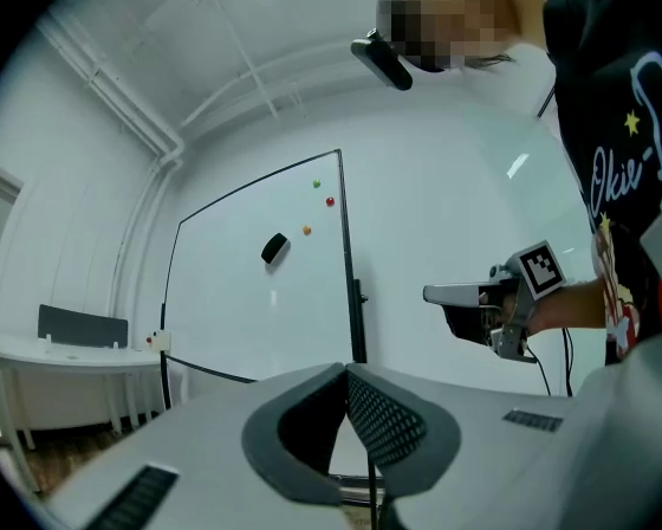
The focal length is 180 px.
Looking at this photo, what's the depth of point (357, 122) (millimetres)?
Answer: 1402
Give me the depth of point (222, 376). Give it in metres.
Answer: 0.60
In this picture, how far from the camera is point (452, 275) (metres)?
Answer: 0.85
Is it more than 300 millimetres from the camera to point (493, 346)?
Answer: No.
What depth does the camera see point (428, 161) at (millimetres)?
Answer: 1103
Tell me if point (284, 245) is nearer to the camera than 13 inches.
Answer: No.
